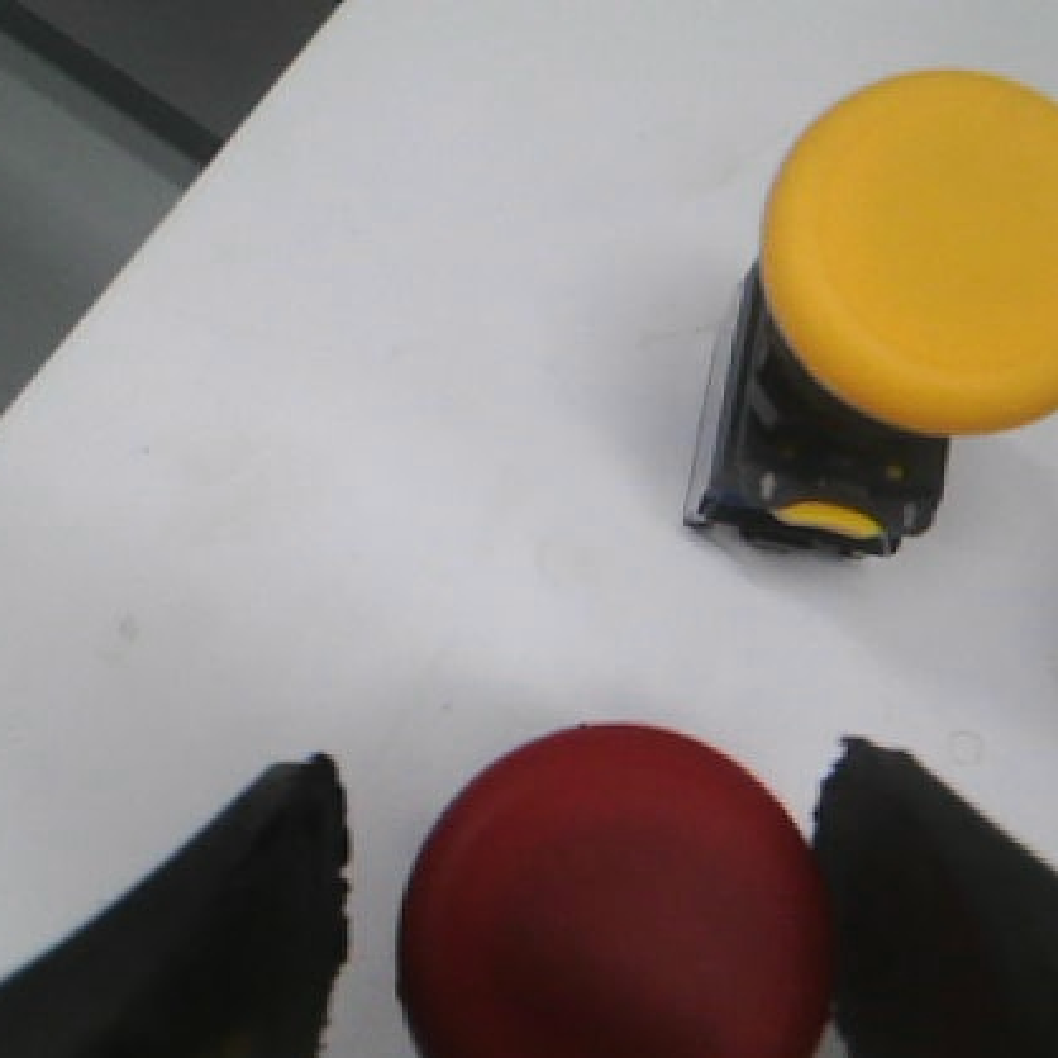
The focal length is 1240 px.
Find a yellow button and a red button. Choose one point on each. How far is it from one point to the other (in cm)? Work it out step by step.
Yellow button: pixel (955, 234), depth ~ 12.4 cm
Red button: pixel (616, 975), depth ~ 10.7 cm
Gap in the image plane ~ 7.6 cm
Depth gap = 12.4 - 10.7 = 1.7 cm
Straight-line distance = sqrt(gap in the image plane**2 + depth gap**2) = sqrt(7.6**2 + 1.7**2) = 7.8 cm
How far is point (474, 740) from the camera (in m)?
0.185
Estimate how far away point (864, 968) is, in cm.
10.6
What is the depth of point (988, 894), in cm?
9.0
